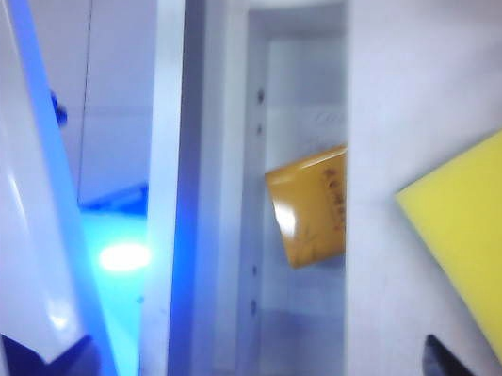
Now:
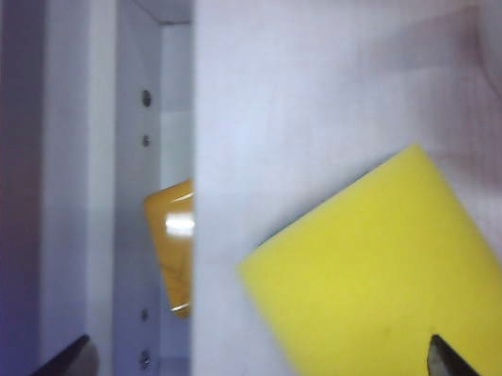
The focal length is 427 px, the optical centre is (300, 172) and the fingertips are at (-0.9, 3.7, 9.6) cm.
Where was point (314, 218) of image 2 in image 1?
[454, 163]
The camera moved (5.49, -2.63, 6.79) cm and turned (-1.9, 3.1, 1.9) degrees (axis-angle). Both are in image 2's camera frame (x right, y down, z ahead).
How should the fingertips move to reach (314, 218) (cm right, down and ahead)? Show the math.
Match in image 1: (454, 163)
Lens distortion: small
With the camera's turn undone = (454, 163) rotated by (1.9, -3.1, -1.9) degrees = (428, 144)
Shift in x = 428 - 314 = 114 px
Pixels from centre = 428 - 300 = 128 px
Depth = (focal length · move right - pixels from centre · move ahead) / shift = (427 · 5.49 - 128 · 6.79) / 114 = (2344.23 - 869.12) / 114 = 1475.11 / 114 = 12.9 cm
Right of the camera = (x - centre x) · depth / focal length = (314 - 300) · 12.9 / 427 = 0.4 cm
Down from the camera = (y - centre y) · depth / focal length = (218 - 172) · 12.9 / 427 = 1.4 cm
From the fingertips = (right, down, depth) - fingertips = (0.4, 1.4, 12.9) - (-0.9, 3.7, 9.6) = (1.3, -2.3, 3.3) cm
Between the fingers? no
